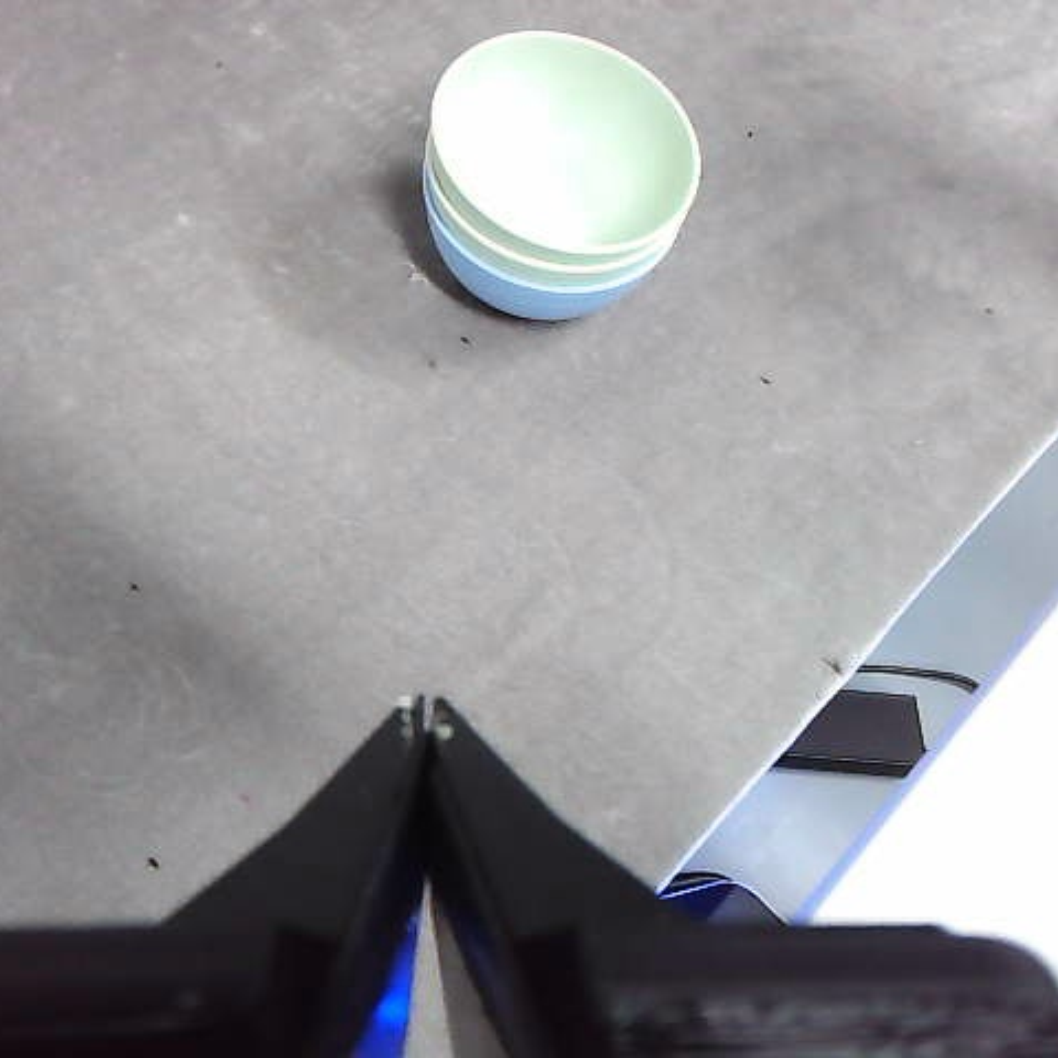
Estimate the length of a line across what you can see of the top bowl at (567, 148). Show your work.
Physical size ≈ 13.7 cm
Opposite edges: (433, 145), (697, 145)
Size in the image = 697 − 433 = 264 px
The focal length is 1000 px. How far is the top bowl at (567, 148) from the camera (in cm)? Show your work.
Distance from the camera = focal length × physical size / size in the image = 1000 × 13.7 / 264 = 51.9 cm
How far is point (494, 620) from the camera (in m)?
0.474
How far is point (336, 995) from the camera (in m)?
0.074
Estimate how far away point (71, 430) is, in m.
0.493
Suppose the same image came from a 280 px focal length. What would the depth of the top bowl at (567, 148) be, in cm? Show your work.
Distance from the camera = focal length × physical size / size in the image = 280 × 13.7 / 264 = 14.5 cm
